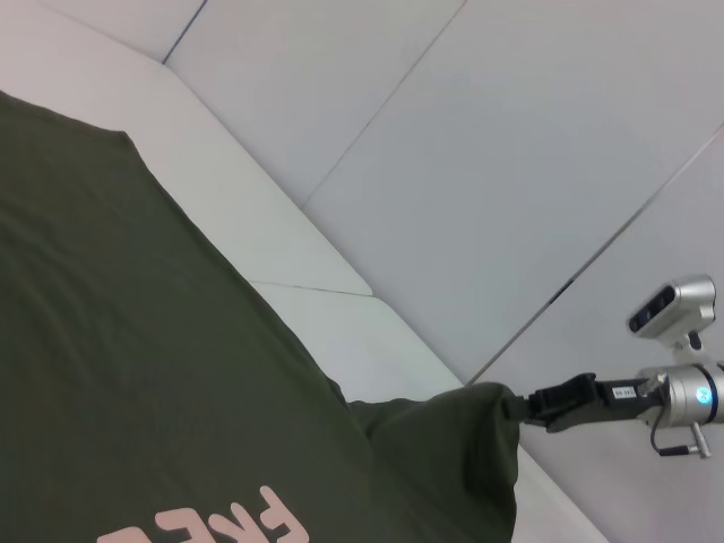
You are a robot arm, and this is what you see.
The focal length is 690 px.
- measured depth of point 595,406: 61 cm
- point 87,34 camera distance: 101 cm
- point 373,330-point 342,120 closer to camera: point 373,330
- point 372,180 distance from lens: 101 cm
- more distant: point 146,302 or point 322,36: point 322,36
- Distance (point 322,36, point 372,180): 24 cm
